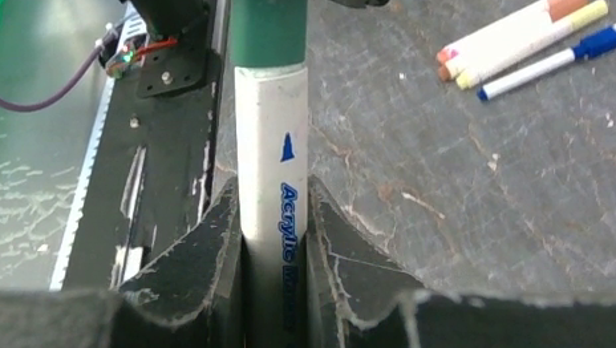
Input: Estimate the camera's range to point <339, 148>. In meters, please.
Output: 0.436
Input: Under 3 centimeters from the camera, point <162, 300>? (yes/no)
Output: No
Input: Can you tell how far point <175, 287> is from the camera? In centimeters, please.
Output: 8.0
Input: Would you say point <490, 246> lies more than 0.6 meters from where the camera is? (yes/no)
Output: No
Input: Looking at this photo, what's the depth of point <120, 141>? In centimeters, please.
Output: 51.3
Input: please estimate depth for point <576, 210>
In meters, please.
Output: 0.353
